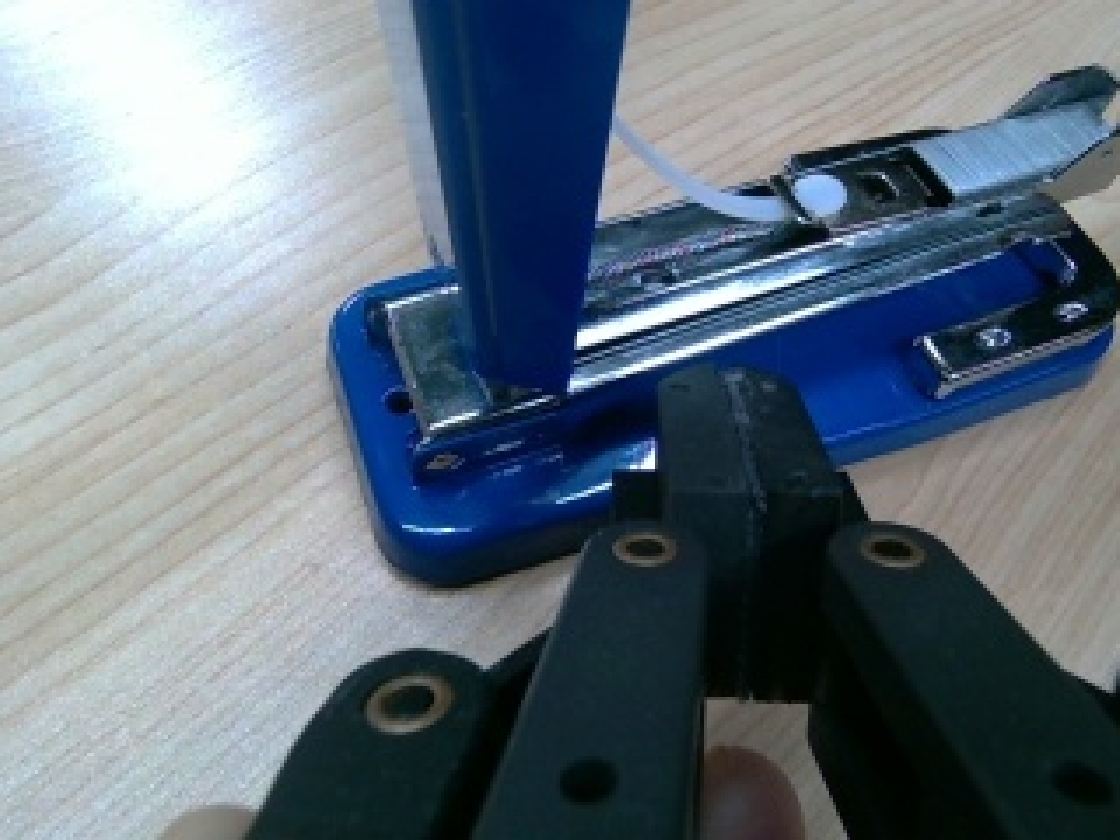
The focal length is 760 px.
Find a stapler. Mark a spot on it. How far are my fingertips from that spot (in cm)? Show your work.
Where the fingertips would meet: pixel (709, 470), depth ≈ 11.4 cm
Stapler: pixel (918, 295), depth ≈ 12.0 cm
Ahead = object depth - fingertip depth = 12.0 - 11.4 = 0.6 cm
Right of the fingertips ≈ 3.4 cm
Down from the fingertips ≈ -2.7 cm
Total distance = √(ahead² + right² + down²) = √(0.6² + 3.4² + (-2.7)²) = 4.4 cm
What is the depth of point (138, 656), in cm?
9.7
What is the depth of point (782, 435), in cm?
7.1
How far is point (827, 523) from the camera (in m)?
0.062
